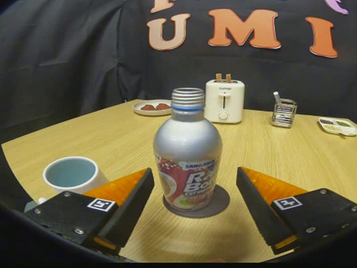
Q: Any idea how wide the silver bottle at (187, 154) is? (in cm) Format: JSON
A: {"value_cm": 6.8}
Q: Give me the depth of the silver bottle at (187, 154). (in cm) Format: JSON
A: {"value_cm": 14.5}
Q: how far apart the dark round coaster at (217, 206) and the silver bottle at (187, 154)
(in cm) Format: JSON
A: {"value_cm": 14.2}
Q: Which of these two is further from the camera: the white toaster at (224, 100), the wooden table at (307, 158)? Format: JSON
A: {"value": "white toaster"}
